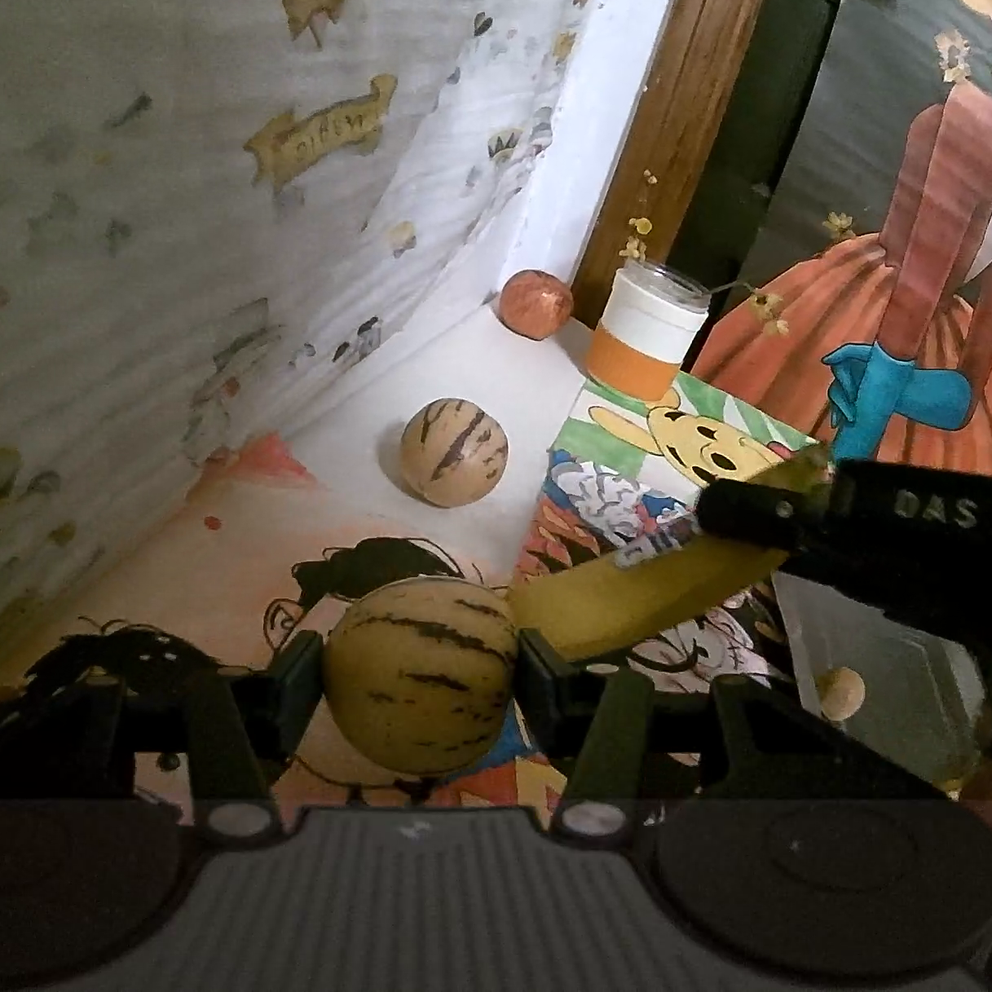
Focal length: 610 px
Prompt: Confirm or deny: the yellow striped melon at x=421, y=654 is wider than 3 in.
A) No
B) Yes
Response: A

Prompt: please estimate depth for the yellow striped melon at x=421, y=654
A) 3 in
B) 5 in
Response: B

